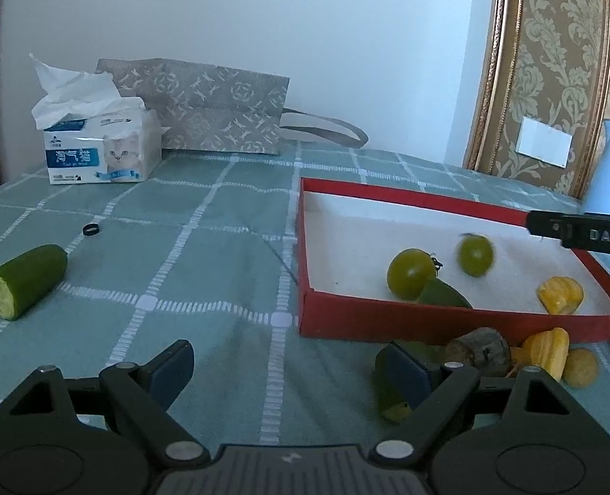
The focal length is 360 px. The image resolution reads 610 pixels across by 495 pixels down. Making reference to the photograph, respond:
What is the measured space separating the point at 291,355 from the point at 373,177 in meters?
0.356

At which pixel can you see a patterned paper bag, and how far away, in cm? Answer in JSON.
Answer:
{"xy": [217, 108], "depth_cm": 48.4}

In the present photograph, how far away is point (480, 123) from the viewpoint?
2.269 ft

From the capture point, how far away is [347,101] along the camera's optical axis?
30.30 inches

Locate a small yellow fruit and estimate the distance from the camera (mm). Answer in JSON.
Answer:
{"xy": [581, 367], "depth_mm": 180}

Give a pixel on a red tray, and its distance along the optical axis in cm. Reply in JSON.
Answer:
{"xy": [438, 319], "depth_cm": 20.0}

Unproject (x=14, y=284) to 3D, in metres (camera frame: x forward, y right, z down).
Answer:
(0.167, -0.180, 0.021)

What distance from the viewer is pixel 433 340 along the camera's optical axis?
210mm

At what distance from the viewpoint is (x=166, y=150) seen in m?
0.500

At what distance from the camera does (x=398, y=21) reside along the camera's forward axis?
0.679m

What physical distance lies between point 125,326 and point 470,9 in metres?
0.925

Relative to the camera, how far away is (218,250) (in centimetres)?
28.0

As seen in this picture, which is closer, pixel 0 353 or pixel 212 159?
pixel 0 353

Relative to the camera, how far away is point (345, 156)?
1.911ft

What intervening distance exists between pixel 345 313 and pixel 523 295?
0.643 ft

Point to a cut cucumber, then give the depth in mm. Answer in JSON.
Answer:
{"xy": [26, 281], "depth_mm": 177}

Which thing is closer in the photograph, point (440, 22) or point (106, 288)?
point (106, 288)

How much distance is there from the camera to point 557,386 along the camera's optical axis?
76 millimetres

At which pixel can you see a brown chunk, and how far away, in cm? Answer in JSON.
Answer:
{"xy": [478, 350], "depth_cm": 17.2}

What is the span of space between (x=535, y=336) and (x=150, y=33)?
2.913ft

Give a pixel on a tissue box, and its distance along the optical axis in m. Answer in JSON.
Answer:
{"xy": [102, 151], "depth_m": 0.352}

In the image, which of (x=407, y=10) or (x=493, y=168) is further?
(x=493, y=168)

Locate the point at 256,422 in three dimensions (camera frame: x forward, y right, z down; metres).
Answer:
(0.154, -0.022, 0.082)
